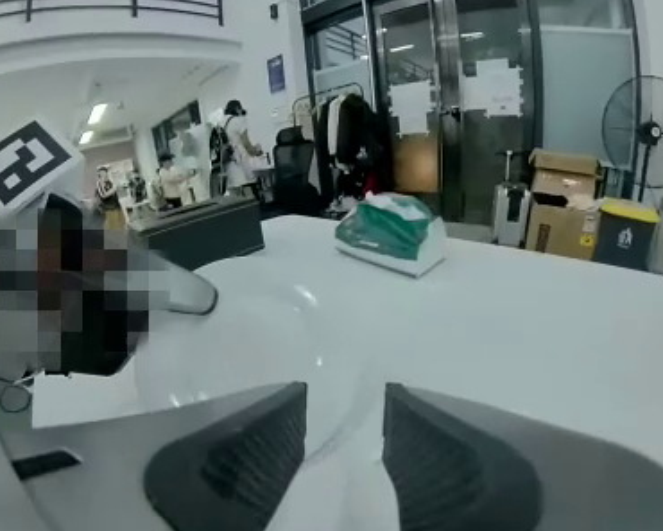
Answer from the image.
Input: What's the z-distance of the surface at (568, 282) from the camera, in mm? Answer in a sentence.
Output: The camera sees the surface at (568, 282) at a depth of 277 millimetres.
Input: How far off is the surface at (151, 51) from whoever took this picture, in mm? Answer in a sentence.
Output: The z-distance from the camera to the surface at (151, 51) is 2339 millimetres.
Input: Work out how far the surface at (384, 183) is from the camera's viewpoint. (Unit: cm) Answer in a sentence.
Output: The camera is separated from the surface at (384, 183) by 281 centimetres.
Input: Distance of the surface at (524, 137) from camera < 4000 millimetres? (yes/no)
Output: yes
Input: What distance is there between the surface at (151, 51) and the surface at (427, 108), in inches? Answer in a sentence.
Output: Between the surface at (151, 51) and the surface at (427, 108), the distance is 128 inches.
